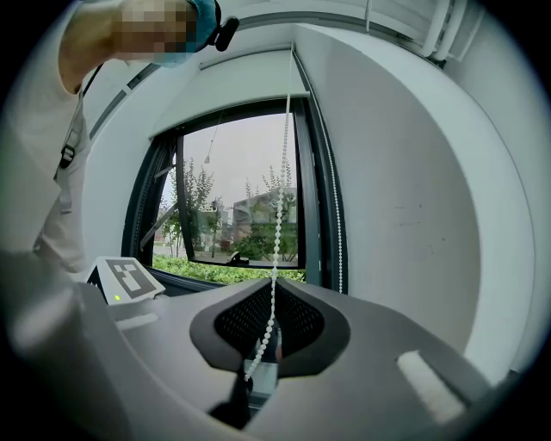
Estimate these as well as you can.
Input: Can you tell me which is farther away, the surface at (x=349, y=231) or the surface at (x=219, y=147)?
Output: The surface at (x=219, y=147)
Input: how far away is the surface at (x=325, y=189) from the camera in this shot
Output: ~27.3 cm
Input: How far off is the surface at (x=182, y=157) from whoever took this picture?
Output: ~58.6 cm
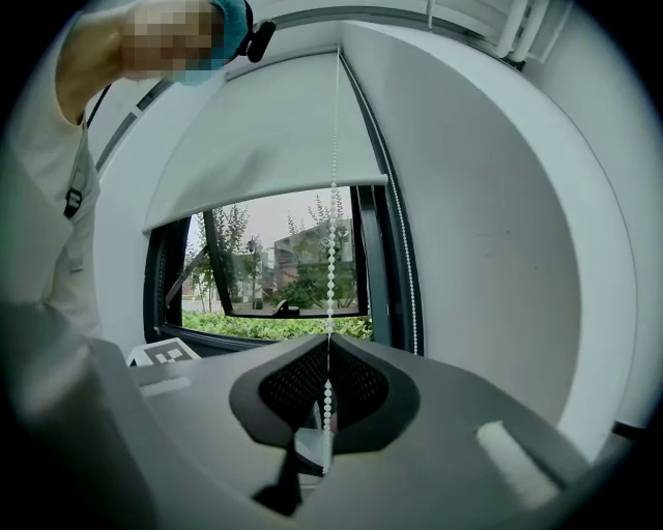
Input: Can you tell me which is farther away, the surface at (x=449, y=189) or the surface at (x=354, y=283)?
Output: The surface at (x=354, y=283)
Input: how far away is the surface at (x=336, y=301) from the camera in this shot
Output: ~62.0 cm
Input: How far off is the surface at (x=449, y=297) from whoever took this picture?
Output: ~16.5 cm
